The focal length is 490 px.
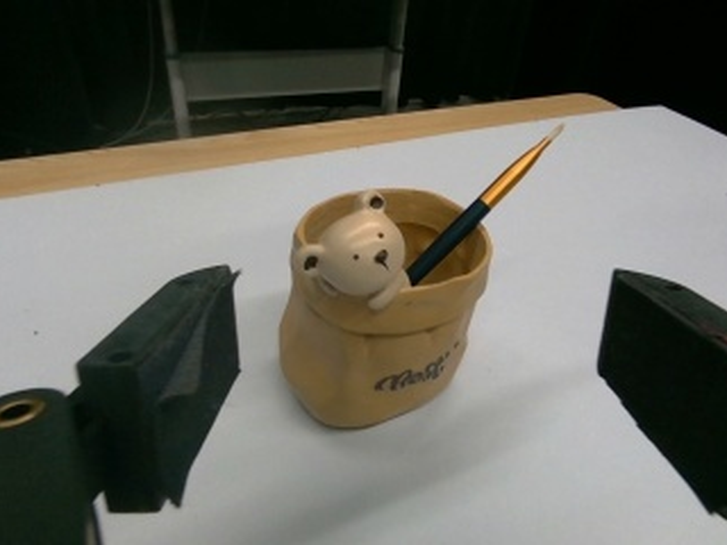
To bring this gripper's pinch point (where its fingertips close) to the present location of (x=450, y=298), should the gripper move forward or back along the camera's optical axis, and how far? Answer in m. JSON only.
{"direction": "forward", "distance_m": 0.065}

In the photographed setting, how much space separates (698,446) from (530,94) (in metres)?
1.567

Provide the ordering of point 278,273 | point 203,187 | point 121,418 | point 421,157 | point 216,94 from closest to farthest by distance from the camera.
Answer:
point 121,418 < point 278,273 < point 203,187 < point 421,157 < point 216,94

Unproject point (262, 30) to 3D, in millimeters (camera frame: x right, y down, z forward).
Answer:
(-319, -765, 1559)

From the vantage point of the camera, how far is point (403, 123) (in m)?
0.516

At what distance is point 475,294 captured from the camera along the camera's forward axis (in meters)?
0.188

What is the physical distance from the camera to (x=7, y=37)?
132.5cm

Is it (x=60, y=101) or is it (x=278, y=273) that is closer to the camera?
(x=278, y=273)

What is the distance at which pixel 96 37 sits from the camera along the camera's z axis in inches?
58.10

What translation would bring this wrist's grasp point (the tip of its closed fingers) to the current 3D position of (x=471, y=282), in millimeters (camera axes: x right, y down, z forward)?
(28, -4, 67)

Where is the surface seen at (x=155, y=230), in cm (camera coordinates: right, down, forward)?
(-12.9, -2.6, 30.7)

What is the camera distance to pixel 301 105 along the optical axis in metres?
2.153

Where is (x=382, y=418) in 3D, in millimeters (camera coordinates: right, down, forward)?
(8, 62, 208)

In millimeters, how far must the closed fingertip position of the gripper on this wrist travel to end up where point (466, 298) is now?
77

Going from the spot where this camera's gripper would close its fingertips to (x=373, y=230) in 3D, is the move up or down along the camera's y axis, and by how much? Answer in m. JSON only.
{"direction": "up", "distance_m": 0.020}

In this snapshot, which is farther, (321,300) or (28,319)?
(28,319)

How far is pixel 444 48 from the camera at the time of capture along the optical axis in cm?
213.9

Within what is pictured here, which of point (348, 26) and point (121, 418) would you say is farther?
point (348, 26)

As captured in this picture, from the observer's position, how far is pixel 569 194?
1.269 ft

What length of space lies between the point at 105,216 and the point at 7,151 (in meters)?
1.583

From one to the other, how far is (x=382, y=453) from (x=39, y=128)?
1670 millimetres

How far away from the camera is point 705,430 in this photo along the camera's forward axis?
0.070m

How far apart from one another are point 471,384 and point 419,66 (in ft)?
7.066

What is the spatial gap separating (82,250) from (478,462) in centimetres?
24.5

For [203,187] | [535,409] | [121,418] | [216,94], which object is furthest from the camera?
[216,94]

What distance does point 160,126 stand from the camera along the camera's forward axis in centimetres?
169.1

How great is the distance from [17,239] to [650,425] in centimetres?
33.0
